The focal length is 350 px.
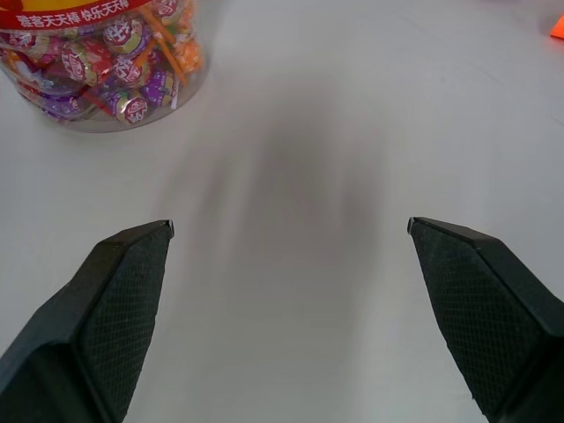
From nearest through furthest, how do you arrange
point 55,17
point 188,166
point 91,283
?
point 91,283 < point 55,17 < point 188,166

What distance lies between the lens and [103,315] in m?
0.062

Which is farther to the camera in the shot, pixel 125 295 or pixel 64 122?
pixel 64 122

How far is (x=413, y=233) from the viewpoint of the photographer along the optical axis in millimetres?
101

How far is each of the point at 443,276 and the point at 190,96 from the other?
0.210 meters

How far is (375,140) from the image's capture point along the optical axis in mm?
226

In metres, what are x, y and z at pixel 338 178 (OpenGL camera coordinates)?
(0.039, 0.019, -0.213)

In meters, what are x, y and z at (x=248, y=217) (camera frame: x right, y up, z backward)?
(-0.016, -0.005, -0.201)

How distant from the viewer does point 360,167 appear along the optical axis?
216mm

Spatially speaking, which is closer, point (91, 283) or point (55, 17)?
point (91, 283)

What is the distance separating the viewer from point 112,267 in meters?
0.067

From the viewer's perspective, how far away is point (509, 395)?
0.062 m

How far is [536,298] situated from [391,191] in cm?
15.1

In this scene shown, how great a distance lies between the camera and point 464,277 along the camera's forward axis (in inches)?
2.93

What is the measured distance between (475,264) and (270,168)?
0.523 feet

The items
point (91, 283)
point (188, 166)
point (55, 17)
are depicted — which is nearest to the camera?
point (91, 283)

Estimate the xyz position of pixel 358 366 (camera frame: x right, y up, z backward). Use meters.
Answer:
(0.037, -0.070, -0.153)

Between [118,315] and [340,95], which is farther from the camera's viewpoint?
[340,95]

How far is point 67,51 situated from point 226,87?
0.106 meters

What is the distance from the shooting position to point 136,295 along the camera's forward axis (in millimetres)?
74

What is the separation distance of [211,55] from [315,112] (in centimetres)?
10.1

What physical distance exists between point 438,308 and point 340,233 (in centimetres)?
10.8

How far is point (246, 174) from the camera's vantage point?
0.218 metres
